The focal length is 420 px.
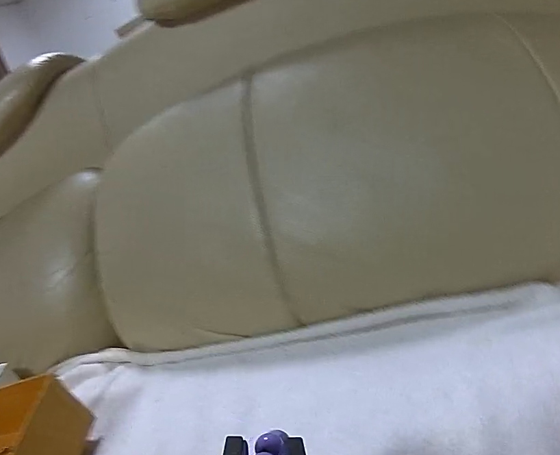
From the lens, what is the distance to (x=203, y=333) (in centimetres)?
38.1

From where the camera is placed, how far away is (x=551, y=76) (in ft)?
0.995

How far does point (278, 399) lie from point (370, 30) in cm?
36.2

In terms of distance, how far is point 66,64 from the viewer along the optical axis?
660 mm

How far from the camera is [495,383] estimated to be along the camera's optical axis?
0.225 m

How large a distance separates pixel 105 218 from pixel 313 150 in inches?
10.62

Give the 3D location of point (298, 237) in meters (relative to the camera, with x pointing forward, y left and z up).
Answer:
(0.342, -0.015, -0.008)

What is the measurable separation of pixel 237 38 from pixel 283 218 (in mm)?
281

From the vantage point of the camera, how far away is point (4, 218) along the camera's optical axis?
1.978ft

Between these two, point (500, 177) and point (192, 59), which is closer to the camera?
point (500, 177)

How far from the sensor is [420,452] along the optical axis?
0.656 ft

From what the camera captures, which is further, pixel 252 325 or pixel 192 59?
pixel 192 59

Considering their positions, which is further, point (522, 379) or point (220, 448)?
point (220, 448)

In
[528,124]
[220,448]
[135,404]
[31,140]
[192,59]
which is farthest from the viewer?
[31,140]

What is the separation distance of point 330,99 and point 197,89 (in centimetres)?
22.1

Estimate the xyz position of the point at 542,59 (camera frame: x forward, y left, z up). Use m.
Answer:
(0.310, -0.234, 0.170)

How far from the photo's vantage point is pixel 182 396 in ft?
1.069

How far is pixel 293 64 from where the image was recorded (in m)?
0.400

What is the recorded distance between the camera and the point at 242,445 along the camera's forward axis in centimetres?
10.4

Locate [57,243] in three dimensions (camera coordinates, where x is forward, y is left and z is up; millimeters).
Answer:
(503, 290, -8)

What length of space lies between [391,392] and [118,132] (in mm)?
507

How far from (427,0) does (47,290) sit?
0.585 meters

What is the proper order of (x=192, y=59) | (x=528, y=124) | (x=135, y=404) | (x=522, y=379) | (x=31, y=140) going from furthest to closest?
(x=31, y=140) > (x=192, y=59) > (x=135, y=404) > (x=528, y=124) > (x=522, y=379)
